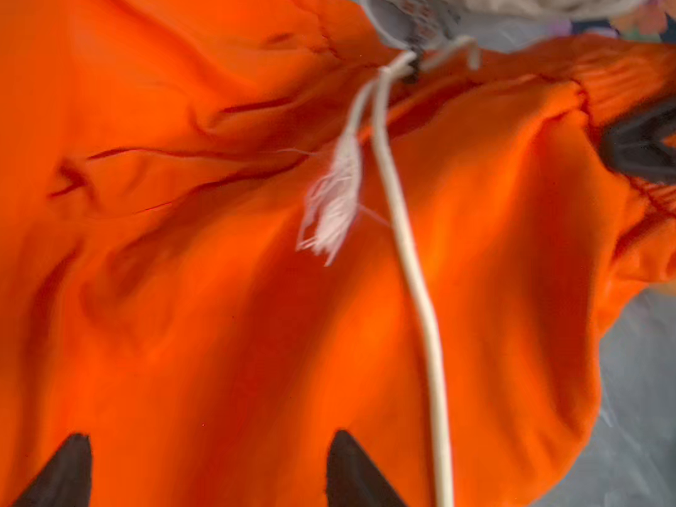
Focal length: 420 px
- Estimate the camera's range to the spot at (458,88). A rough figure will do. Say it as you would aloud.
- two hundred twenty-six millimetres
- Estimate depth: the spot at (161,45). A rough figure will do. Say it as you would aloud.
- two hundred thirty-six millimetres
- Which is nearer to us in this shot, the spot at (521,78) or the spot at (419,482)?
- the spot at (419,482)
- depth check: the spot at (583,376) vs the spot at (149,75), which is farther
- the spot at (149,75)
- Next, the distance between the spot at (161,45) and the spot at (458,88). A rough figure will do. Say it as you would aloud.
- one hundred sixty-nine millimetres
